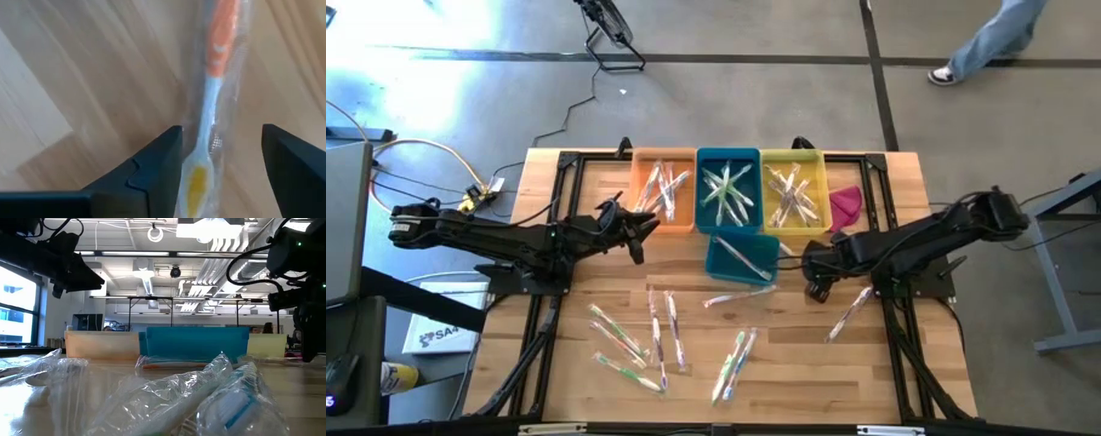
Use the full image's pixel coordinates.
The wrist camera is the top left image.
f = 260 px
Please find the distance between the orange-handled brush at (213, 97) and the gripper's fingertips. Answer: 1.6 cm
